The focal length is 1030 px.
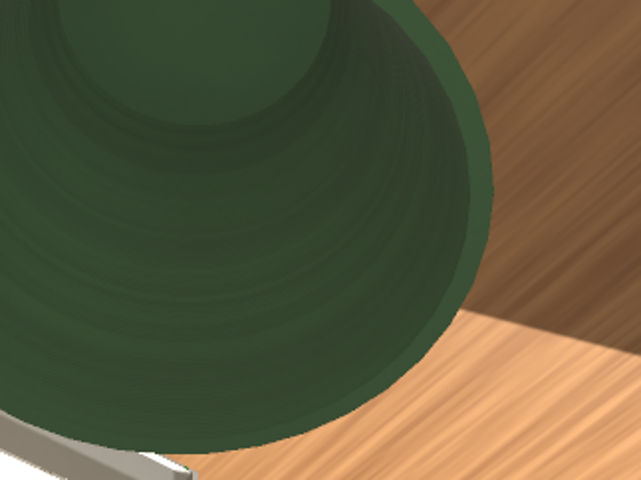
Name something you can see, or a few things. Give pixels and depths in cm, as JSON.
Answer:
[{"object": "cup", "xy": [167, 163], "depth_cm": 20.4}]

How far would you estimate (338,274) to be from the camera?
0.170m

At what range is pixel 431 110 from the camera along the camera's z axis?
0.473 ft

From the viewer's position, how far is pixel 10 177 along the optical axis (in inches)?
6.77

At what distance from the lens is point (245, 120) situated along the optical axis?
214mm

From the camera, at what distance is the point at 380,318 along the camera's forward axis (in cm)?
15.7

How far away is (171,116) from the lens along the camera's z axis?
0.214 m

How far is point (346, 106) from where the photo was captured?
0.189 m
